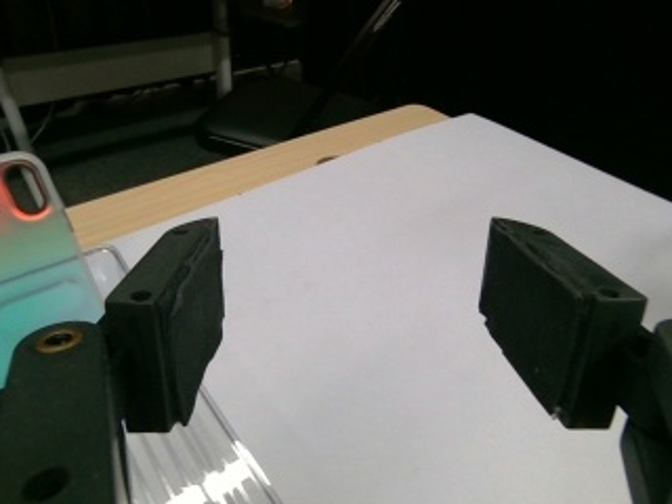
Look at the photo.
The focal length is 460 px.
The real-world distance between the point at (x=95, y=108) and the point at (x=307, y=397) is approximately 2123 millimeters.
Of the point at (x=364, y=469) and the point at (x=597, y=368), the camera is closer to the point at (x=597, y=368).
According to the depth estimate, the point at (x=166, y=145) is 1800 millimeters from the camera.
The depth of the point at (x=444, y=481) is 265 millimeters.
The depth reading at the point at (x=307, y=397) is 297 millimeters.
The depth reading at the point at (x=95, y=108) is 1989 millimeters.
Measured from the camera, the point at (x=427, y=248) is 425 millimeters away.
